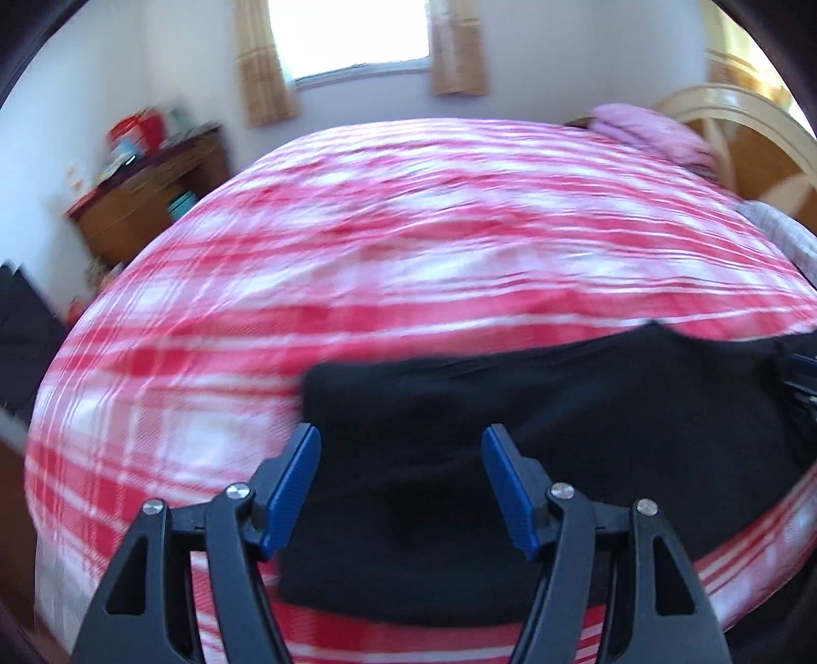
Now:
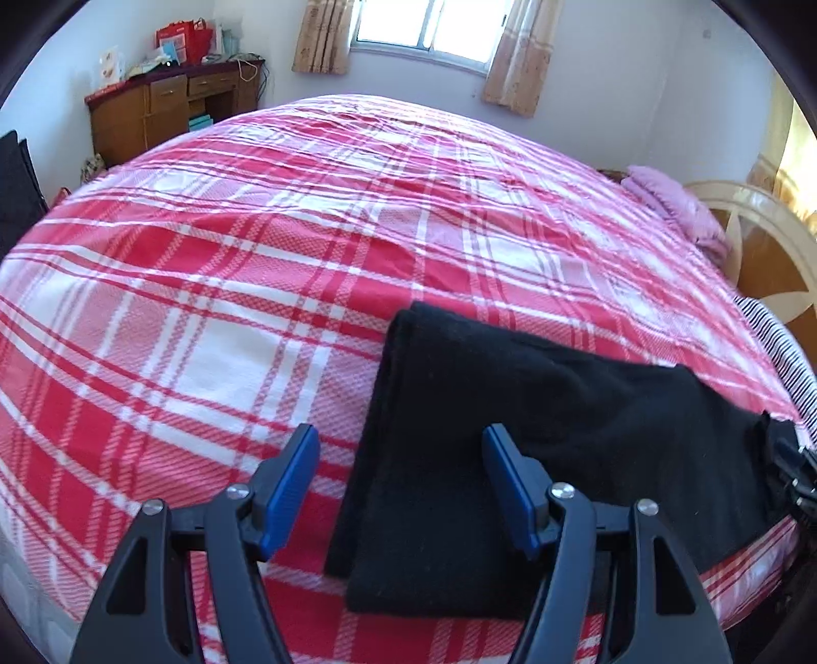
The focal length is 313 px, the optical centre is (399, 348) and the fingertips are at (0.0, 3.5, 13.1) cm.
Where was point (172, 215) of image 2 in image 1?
[154, 330]
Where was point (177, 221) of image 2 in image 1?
[158, 335]
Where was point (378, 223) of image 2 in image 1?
[308, 286]
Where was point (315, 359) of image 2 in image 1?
[264, 421]
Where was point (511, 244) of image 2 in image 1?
[438, 256]
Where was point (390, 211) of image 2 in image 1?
[320, 269]
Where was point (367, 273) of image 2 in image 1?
[299, 338]
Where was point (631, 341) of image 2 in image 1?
[579, 314]
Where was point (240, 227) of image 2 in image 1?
[202, 327]
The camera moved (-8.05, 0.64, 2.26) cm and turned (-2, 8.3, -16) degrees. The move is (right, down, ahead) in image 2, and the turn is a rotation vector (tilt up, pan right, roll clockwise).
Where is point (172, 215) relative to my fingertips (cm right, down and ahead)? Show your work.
Match in image 1: (154, 330)
Lens distortion: too large to triangulate
Estimated depth ≈ 17.9 cm
Right of the camera ≈ -17.5 cm
Down from the camera ≈ -10.3 cm
From the fingertips = (right, down, depth) - fingertips = (-17.5, -10.3, 17.9) - (0.0, 3.5, 13.1) = (-17.5, -13.8, 4.8) cm
Would the fingertips close on that exact spot? no
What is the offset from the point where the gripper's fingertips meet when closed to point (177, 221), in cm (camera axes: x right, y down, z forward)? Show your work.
Match in image 1: (158, 335)
Lens distortion: too large to triangulate
Estimated depth ≈ 16.9 cm
Right of the camera ≈ -15.8 cm
Down from the camera ≈ -9.1 cm
From the fingertips = (right, down, depth) - fingertips = (-15.8, -9.1, 16.9) - (0.0, 3.5, 13.1) = (-15.8, -12.6, 3.8) cm
Would the fingertips close on that exact spot? no
